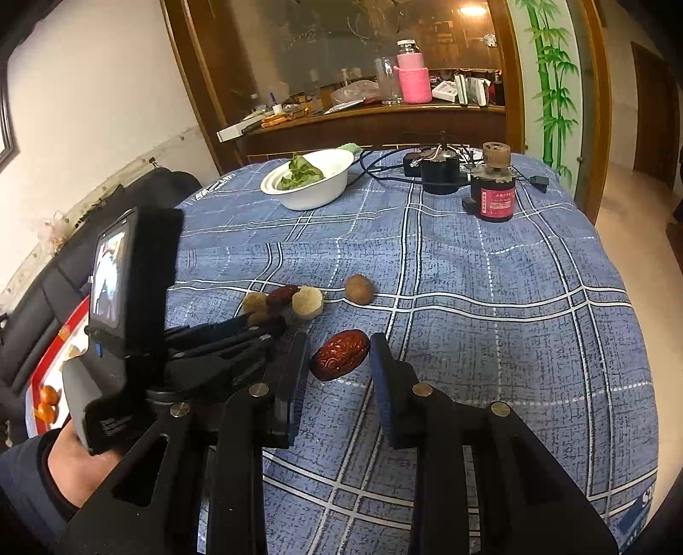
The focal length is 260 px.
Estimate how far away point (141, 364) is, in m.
0.08
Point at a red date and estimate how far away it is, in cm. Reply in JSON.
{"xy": [339, 355], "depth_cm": 11.3}
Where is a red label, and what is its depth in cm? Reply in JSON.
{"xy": [492, 198], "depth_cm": 24.8}
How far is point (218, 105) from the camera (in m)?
0.98
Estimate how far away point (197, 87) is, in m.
1.01
